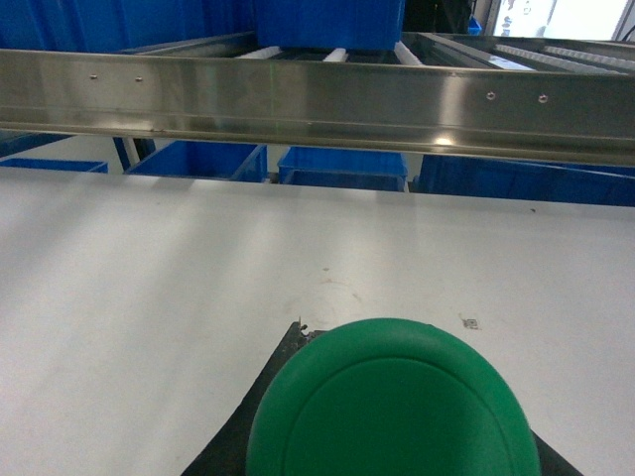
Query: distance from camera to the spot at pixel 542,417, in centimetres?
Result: 31.3 centimetres.
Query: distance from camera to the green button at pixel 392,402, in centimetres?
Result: 6.8 centimetres.
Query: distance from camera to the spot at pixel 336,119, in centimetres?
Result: 47.1 centimetres.
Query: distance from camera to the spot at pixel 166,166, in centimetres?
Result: 146.0 centimetres.
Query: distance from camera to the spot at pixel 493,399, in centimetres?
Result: 6.8 centimetres.
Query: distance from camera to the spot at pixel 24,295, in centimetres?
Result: 40.5 centimetres.
